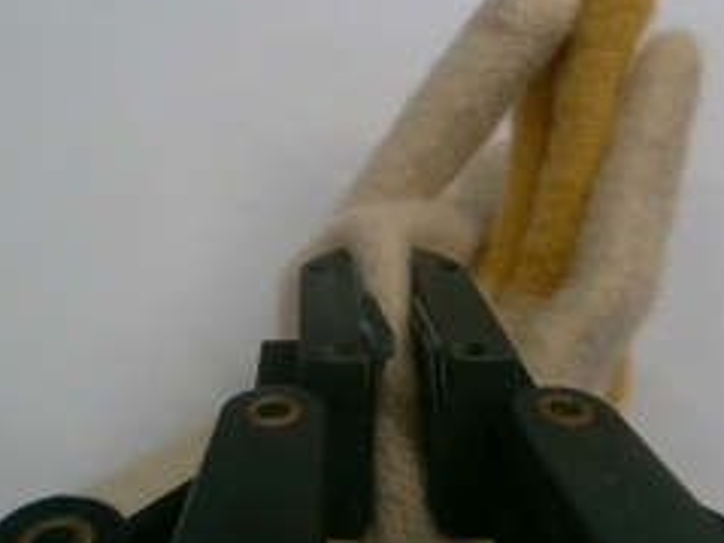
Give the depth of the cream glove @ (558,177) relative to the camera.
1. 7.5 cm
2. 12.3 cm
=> 2. 12.3 cm
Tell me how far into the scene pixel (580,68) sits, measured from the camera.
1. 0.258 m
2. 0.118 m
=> 2. 0.118 m
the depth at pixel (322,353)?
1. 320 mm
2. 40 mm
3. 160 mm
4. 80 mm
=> 4. 80 mm
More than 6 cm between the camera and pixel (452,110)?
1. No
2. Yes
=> 2. Yes
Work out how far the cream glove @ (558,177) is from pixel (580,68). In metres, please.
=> 0.019 m
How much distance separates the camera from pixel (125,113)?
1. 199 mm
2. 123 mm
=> 1. 199 mm
